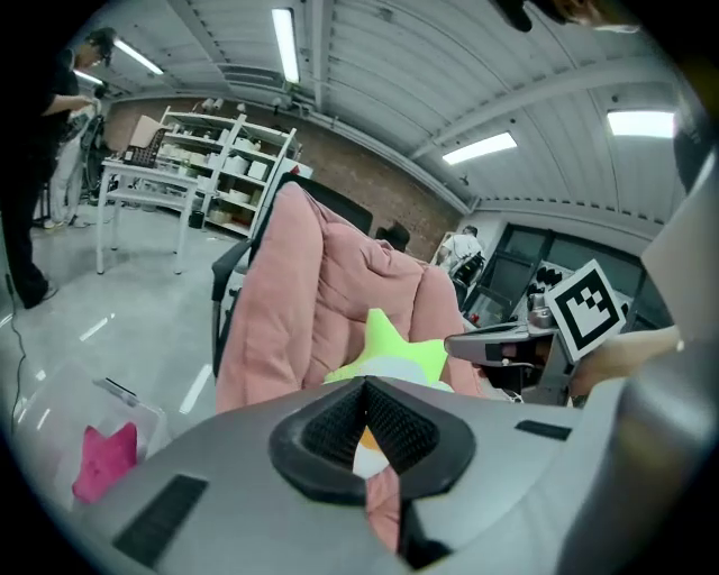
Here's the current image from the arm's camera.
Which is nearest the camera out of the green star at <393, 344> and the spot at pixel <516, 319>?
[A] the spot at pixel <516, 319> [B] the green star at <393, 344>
B
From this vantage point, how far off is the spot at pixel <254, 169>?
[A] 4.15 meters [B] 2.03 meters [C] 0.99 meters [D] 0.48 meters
B
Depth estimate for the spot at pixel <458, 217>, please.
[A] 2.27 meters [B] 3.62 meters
B
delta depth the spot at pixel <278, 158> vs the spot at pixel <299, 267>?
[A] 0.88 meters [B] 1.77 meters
B
